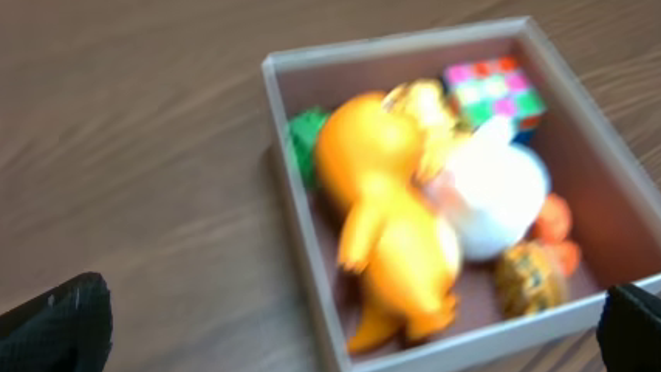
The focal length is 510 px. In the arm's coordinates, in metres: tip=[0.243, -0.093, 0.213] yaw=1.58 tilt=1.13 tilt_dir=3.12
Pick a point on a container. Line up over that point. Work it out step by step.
Container: pixel (637, 242)
Spot straight below the gripper: below the picture
Error right in the picture ≈ 0.178 m
Error up in the picture ≈ 0.095 m
Picture right, in the arm's axes = (cos(yaw), sin(yaw)) = (cos(1.58), sin(1.58)) = (-0.009, 1.000)
Picture up, in the arm's axes = (-sin(yaw), cos(yaw)) = (-1.000, -0.009)
Move = error right * picture right + error up * picture up = 0.178 * (-0.009, 1.000) + 0.095 * (-1.000, -0.009) = (-0.097, 0.177) m
Target = tip + move = (0.243, -0.093) + (-0.097, 0.177) = (0.146, 0.084) m
Length of the move = sqrt((-0.097)^2 + 0.177^2) = 0.202 m
Lined up to begin with (within 0.02 m)? 0.202 >= 0.02, so no
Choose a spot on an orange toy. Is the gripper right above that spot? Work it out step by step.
Orange toy: pixel (398, 245)
Spot straight below the gripper: below the picture
Error right in the picture ≈ 0.035 m
Error up in the picture ≈ 0.083 m
Picture right, in the arm's axes = (cos(yaw), sin(yaw)) = (cos(1.58), sin(1.58)) = (-0.009, 1.000)
Picture up, in the arm's axes = (-sin(yaw), cos(yaw)) = (-1.000, -0.009)
Move = error right * picture right + error up * picture up = 0.035 * (-0.009, 1.000) + 0.083 * (-1.000, -0.009) = (-0.083, 0.034) m
Target = tip + move = (0.243, -0.093) + (-0.083, 0.034) = (0.160, -0.059) m
Length of the move = sqrt((-0.083)^2 + 0.034^2) = 0.090 m
Lined up (within 0.02 m)? 0.090 >= 0.02, so no
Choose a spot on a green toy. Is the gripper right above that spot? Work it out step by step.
Green toy: pixel (305, 124)
Spot straight below the gripper: below the picture
Error right in the picture ≈ -0.021 m
Error up in the picture ≈ 0.177 m
Picture right, in the arm's axes = (cos(yaw), sin(yaw)) = (cos(1.58), sin(1.58)) = (-0.009, 1.000)
Picture up, in the arm's axes = (-sin(yaw), cos(yaw)) = (-1.000, -0.009)
Move = error right * picture right + error up * picture up = -0.021 * (-0.009, 1.000) + 0.177 * (-1.000, -0.009) = (-0.177, -0.023) m
Target = tip + move = (0.243, -0.093) + (-0.177, -0.023) = (0.066, -0.116) m
Length of the move = sqrt((-0.177)^2 + (-0.023)^2) = 0.178 m
Lined up (within 0.02 m)? 0.178 >= 0.02, so no
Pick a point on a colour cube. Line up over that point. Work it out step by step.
Colour cube: pixel (491, 90)
Spot straight below the gripper: below the picture
Error right in the picture ≈ 0.110 m
Error up in the picture ≈ 0.211 m
Picture right, in the arm's axes = (cos(yaw), sin(yaw)) = (cos(1.58), sin(1.58)) = (-0.009, 1.000)
Picture up, in the arm's axes = (-sin(yaw), cos(yaw)) = (-1.000, -0.009)
Move = error right * picture right + error up * picture up = 0.110 * (-0.009, 1.000) + 0.211 * (-1.000, -0.009) = (-0.212, 0.108) m
Target = tip + move = (0.243, -0.093) + (-0.212, 0.108) = (0.031, 0.015) m
Length of the move = sqrt((-0.212)^2 + 0.108^2) = 0.238 m
Lined up to begin with (within 0.02 m)? 0.238 >= 0.02, so no
